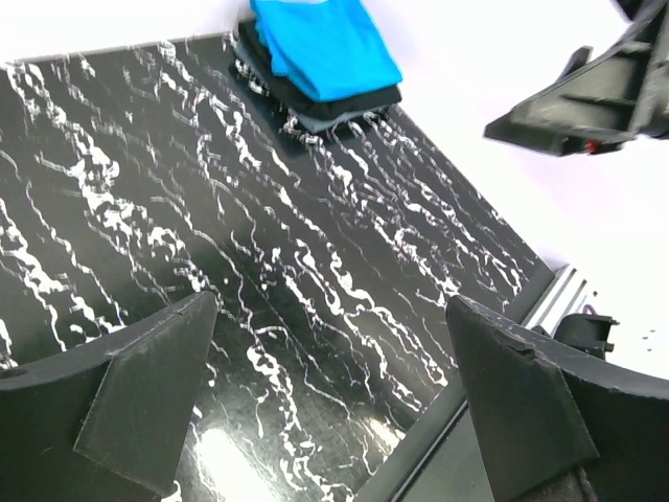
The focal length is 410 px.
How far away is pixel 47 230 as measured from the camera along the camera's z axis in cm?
45.4

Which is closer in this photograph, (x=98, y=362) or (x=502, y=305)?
(x=98, y=362)

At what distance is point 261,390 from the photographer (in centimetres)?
46.3

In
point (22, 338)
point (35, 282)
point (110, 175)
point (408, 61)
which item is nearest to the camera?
point (22, 338)

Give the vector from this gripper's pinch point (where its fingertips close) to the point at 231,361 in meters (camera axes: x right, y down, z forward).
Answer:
(-0.118, 0.103, 0.317)

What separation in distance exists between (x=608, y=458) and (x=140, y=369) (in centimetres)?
9.4

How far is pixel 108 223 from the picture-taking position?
1.594 ft

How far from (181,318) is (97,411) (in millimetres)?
41

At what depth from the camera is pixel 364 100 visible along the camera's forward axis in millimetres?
738

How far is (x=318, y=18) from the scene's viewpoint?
2.374 feet

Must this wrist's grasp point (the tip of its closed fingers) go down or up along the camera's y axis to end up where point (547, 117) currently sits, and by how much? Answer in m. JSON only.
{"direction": "up", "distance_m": 0.122}

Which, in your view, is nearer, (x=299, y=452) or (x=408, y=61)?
(x=299, y=452)

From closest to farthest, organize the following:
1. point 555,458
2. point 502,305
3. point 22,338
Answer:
point 555,458 → point 22,338 → point 502,305

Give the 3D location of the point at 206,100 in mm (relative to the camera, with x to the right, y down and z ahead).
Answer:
(-207, -245, 646)

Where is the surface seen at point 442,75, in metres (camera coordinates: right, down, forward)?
(0.212, -0.356, 0.806)

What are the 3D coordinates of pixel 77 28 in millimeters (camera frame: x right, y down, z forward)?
(-363, -318, 566)

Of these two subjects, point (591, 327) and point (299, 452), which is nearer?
point (299, 452)

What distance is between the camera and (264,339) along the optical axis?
0.495 metres

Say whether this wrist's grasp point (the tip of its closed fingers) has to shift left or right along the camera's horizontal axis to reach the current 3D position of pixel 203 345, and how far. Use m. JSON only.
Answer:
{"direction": "left", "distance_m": 0.044}

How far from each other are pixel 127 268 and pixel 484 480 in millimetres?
511

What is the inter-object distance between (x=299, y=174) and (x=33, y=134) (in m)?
0.351

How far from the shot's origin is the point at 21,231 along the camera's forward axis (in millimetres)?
442

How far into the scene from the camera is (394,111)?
842 mm

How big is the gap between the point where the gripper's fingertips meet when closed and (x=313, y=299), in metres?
0.403

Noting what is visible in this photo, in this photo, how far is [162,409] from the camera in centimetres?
10.7

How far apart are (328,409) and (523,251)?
514 mm

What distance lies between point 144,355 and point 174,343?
0.017 m
